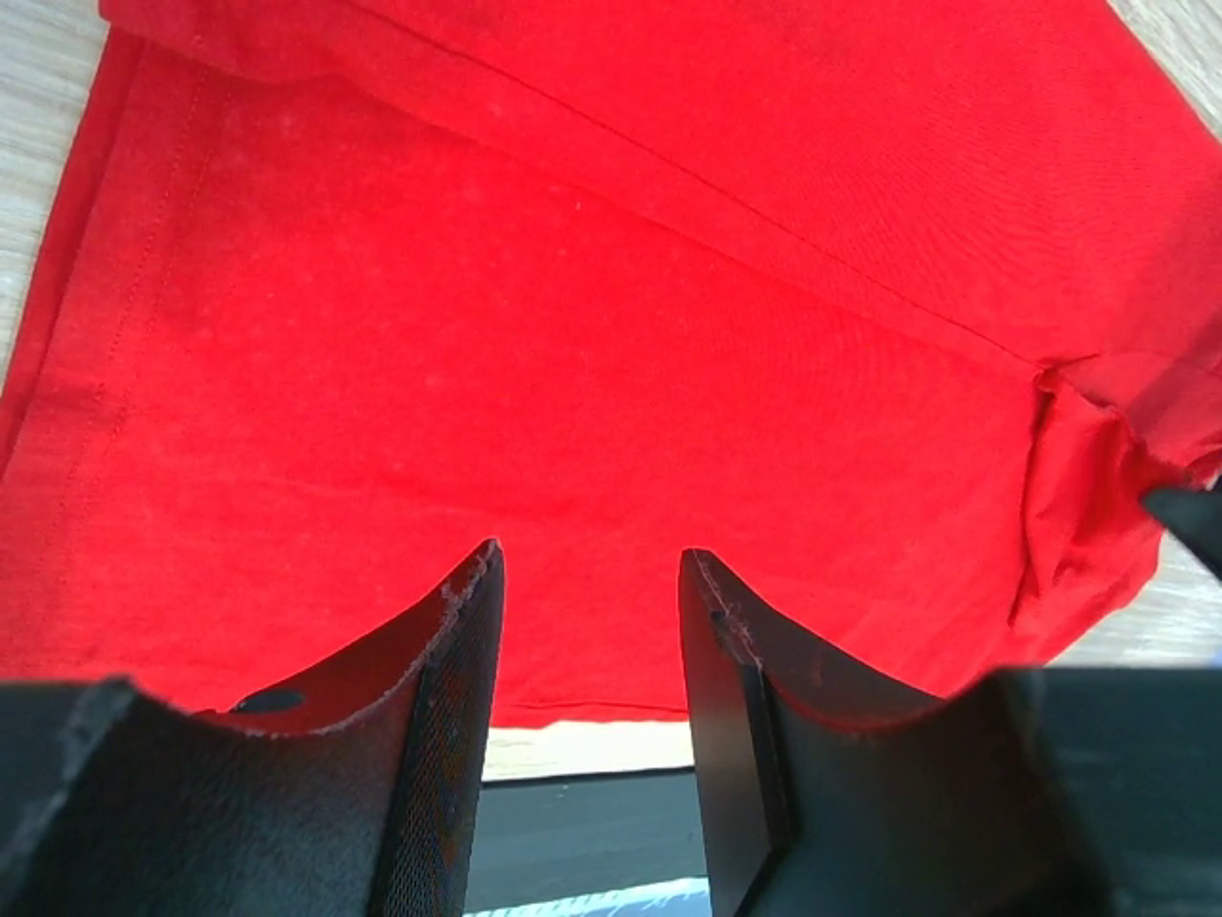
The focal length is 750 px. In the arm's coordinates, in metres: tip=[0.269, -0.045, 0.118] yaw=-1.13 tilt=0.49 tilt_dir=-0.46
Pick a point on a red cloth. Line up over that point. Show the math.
Red cloth: at (575, 344)
Spot straight below the gripper: (465, 349)
Error right in the image ≈ 0.036 m
Error up in the image ≈ -0.005 m
Image right, in the arm's axes = (cos(yaw), sin(yaw)) = (cos(-1.13), sin(-1.13)) = (0.427, -0.904)
Image up, in the arm's axes = (-sin(yaw), cos(yaw)) = (0.904, 0.427)
Move = error right · image right + error up · image up = 0.036 · (0.427, -0.904) + (-0.005) · (0.904, 0.427) = (0.011, -0.035) m
Target = tip + move = (0.269, -0.045) + (0.011, -0.035) = (0.280, -0.080) m
Distance to move = √(0.011² + (-0.035)²) = 0.037 m
Lined up before moving (within 0.02 m)? 0.037 ≥ 0.02, so no
